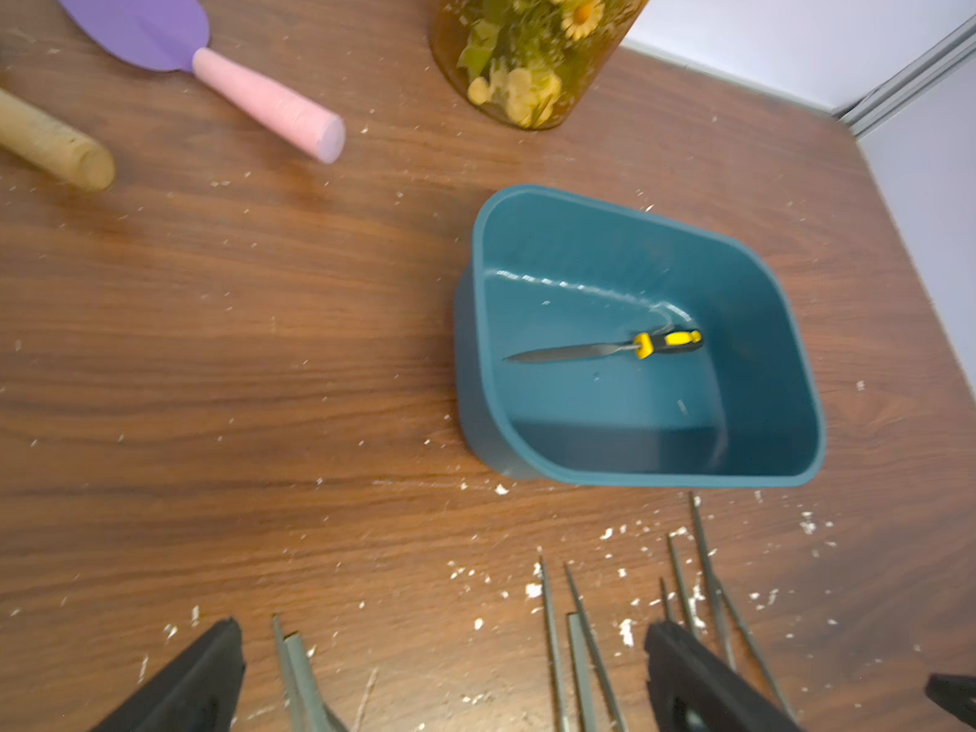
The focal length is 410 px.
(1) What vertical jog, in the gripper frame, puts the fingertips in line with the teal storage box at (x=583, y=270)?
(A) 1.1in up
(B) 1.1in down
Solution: (A) 1.1in up
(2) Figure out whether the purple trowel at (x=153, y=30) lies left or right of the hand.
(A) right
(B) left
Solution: (B) left
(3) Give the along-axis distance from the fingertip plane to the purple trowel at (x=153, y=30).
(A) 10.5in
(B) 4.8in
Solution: (A) 10.5in
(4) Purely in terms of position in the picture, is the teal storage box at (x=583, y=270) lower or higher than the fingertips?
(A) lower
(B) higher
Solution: (B) higher
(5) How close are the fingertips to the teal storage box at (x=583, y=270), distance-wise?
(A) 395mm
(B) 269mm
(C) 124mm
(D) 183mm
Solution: (B) 269mm
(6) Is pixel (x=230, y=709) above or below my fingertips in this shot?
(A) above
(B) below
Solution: (B) below
